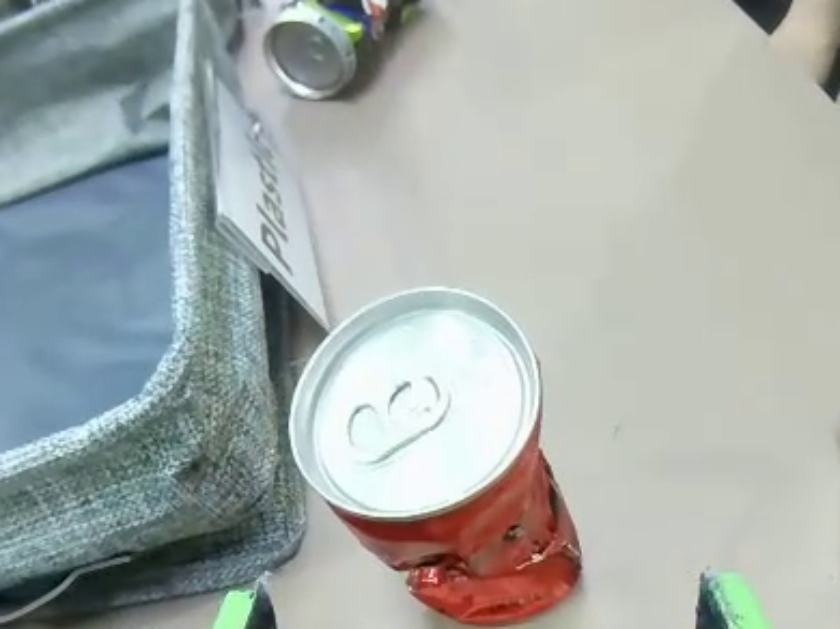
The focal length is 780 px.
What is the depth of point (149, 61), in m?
0.372
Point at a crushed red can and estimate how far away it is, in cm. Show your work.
Position in the image: (416, 399)
Edge pixels: (315, 489), (540, 439)
Span in the image = sqrt((540 - 315)^2 + (489 - 439)^2) = 230 px
True span: about 4.5 cm
Depth = focal length * true span / span in the image = 780 * 4.5 / 230 = 15.3 cm
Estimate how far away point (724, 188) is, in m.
0.364
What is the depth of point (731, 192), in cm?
36.2
